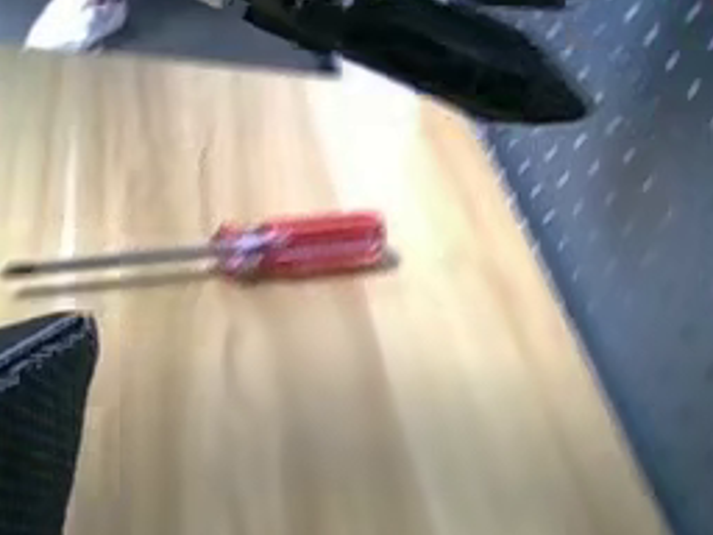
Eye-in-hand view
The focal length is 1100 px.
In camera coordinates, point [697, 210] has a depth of 453 millimeters.
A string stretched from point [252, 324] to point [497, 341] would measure 117 millimeters.
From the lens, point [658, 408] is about 479 millimeters away.
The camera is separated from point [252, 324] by 487 millimeters.
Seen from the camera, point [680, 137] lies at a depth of 466 millimeters.
